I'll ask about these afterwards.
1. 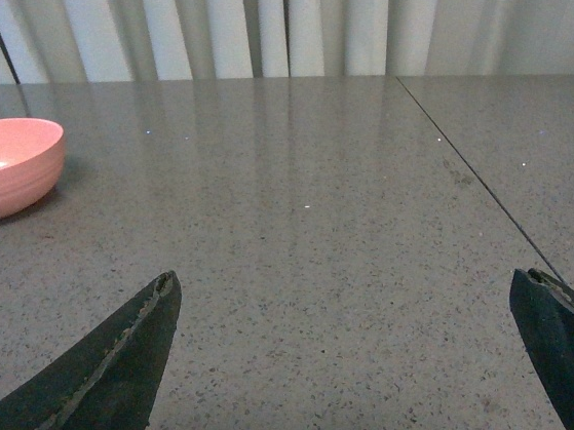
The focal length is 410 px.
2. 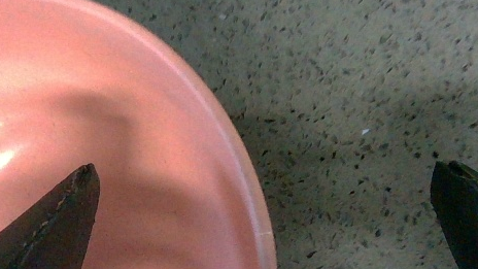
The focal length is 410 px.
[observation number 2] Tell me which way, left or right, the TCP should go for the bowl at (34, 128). Left.
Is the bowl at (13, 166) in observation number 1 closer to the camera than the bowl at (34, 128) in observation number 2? No.
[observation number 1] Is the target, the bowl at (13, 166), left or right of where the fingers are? Left.
